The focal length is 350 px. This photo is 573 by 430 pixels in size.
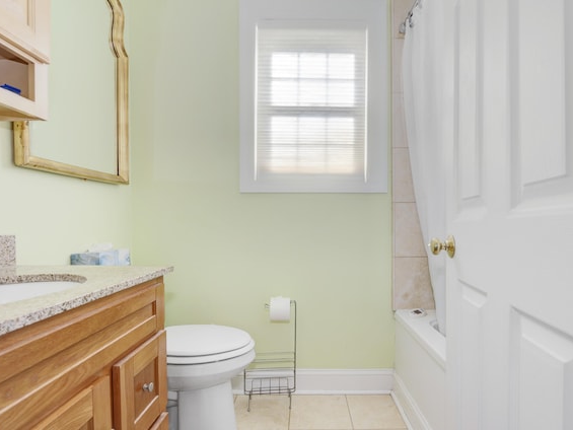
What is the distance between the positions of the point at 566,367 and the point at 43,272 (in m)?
1.23

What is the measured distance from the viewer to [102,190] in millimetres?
1749

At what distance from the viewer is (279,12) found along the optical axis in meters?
1.99

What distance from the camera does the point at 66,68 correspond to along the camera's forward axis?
145 cm

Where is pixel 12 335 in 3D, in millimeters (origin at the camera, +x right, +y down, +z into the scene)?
(-426, 187, 563)

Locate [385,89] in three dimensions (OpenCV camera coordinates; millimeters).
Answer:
(569, -714, 1988)

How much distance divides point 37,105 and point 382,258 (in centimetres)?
169

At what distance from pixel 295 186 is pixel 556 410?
1570mm

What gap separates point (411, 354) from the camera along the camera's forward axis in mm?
1719

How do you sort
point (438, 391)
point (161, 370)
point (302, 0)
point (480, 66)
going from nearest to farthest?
point (480, 66) → point (161, 370) → point (438, 391) → point (302, 0)

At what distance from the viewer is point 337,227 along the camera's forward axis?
78.7 inches

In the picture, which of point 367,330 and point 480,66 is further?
point 367,330

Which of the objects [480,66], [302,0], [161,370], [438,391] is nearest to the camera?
[480,66]

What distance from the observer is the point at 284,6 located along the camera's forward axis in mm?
1988

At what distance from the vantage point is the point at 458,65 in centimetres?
92

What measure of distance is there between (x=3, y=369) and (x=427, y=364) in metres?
1.47

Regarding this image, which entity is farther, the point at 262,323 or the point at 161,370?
the point at 262,323

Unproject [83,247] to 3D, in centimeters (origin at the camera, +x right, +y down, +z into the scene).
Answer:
(-90, 15, 160)

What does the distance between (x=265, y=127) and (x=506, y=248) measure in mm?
1546

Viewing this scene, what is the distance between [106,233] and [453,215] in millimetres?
1590

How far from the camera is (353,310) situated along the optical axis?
2004 mm

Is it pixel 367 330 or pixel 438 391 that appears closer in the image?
pixel 438 391

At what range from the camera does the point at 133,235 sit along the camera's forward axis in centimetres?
202
